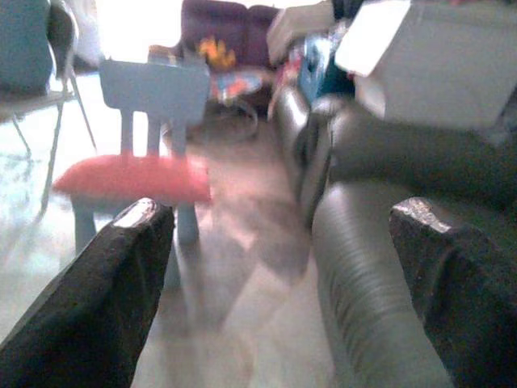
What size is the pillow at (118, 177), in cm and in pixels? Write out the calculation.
True size: about 40.3 cm
Endpoints: (63, 174), (208, 182)
Size in the image = sqrt((208 - 63)^2 + (182 - 174)^2) = 145 px
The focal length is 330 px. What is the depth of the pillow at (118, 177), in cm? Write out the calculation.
Distance from the camera = focal length * true size / size in the image = 330 * 40.3 / 145 = 91.7 cm
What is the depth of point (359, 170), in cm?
85.4
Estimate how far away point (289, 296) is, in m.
1.06
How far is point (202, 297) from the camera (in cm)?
102.4
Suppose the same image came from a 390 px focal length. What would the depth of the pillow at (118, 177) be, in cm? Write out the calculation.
Distance from the camera = focal length * true size / size in the image = 390 * 40.3 / 145 = 108.4 cm
